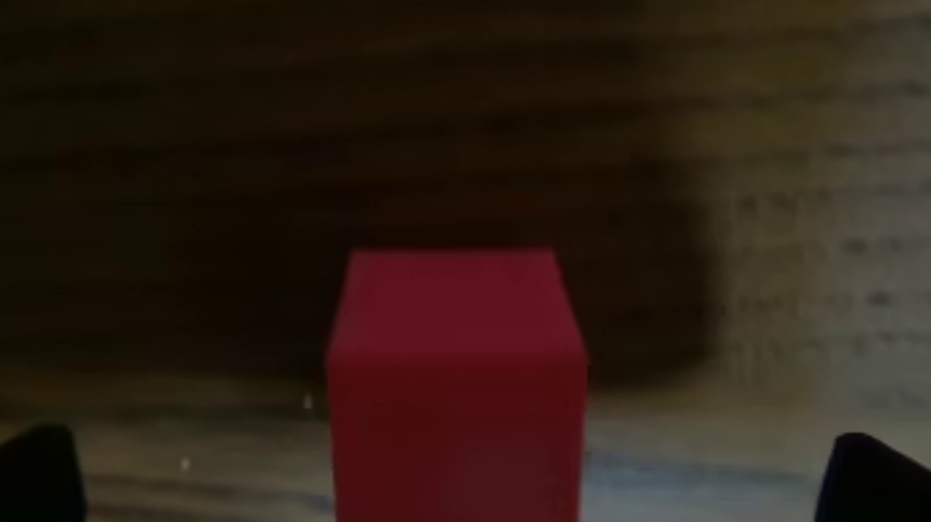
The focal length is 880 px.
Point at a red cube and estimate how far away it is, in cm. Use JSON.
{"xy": [453, 361], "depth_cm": 8.5}
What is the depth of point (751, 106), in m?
0.112
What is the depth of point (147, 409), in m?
0.120
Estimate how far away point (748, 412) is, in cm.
12.4
